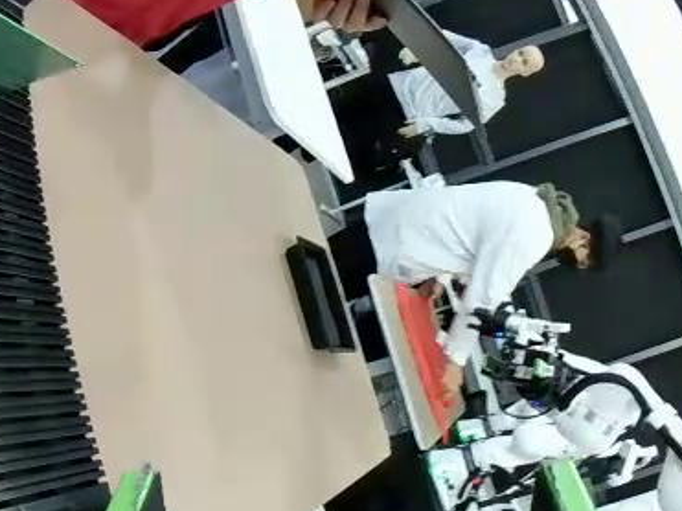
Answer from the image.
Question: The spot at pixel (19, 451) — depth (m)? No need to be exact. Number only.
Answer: 0.35

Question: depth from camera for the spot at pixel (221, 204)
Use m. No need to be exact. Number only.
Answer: 0.85

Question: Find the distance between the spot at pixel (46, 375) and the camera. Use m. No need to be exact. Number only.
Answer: 0.40

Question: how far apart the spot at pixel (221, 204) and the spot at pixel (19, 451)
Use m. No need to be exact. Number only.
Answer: 0.54

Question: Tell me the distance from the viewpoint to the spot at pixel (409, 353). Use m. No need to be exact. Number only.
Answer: 2.29

